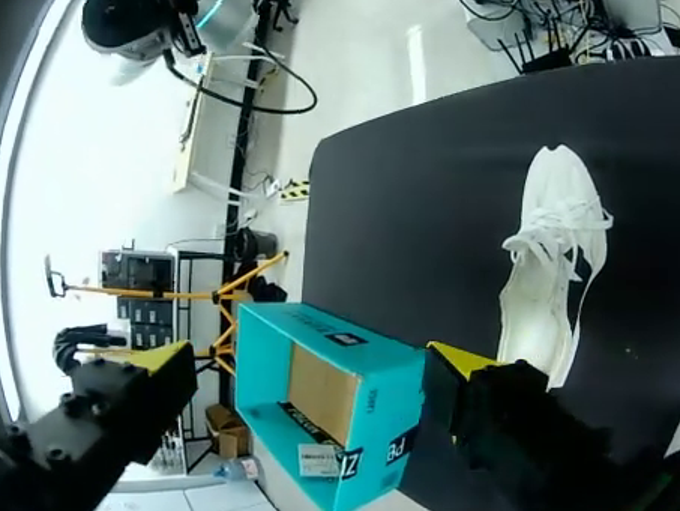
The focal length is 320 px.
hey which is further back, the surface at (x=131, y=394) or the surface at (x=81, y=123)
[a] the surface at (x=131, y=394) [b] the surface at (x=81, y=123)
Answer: [b]
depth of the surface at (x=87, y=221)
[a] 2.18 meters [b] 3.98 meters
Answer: [a]
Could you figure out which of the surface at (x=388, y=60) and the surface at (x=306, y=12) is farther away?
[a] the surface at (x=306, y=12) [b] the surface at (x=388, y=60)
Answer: [a]
